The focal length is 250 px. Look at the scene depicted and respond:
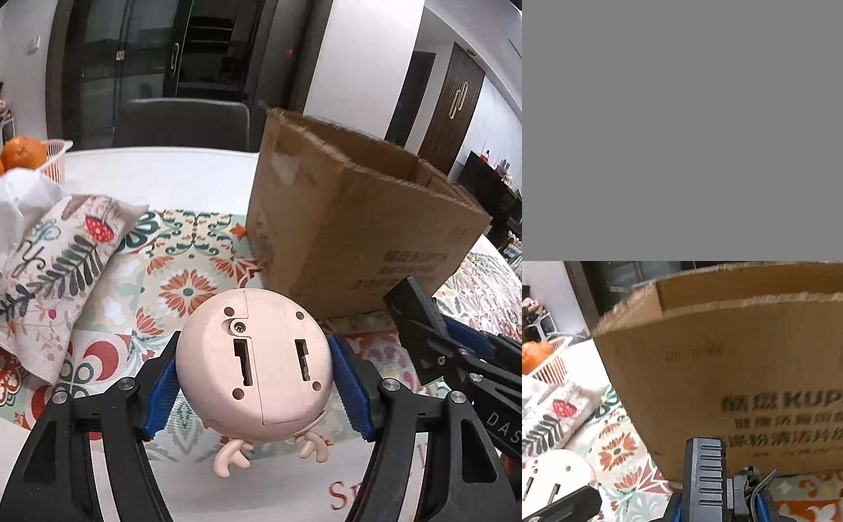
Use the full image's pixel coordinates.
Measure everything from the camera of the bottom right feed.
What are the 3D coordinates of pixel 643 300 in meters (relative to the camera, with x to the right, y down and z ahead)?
(-0.037, -0.082, 0.207)

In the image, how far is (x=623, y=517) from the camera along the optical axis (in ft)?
0.66

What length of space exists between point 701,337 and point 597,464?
213 millimetres

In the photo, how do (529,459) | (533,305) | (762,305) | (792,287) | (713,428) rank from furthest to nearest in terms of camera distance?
1. (533,305)
2. (529,459)
3. (792,287)
4. (713,428)
5. (762,305)

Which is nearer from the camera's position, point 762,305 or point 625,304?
point 762,305

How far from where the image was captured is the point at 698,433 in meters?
0.17

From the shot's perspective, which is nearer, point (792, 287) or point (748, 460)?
point (748, 460)

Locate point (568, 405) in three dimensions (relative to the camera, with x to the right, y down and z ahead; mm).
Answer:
(-161, 13, 318)

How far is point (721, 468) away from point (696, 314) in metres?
0.07

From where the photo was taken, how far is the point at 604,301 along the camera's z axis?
1690 mm

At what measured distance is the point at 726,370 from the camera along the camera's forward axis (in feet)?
0.43

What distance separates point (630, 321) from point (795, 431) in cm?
14.4

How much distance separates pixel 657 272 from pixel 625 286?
25.8 cm

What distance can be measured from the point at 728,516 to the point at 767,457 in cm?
8.8

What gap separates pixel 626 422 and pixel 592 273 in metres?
1.65

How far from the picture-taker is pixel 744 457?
17.6cm

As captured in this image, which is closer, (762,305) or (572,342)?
(762,305)

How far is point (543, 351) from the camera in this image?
449mm

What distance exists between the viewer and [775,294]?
22.9 centimetres

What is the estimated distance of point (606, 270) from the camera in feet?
5.04

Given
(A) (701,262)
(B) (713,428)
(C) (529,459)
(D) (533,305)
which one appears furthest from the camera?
(A) (701,262)

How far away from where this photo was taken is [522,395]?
0.30 meters

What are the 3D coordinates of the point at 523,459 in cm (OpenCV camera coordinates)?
(-20.2, 7.2, 25.2)
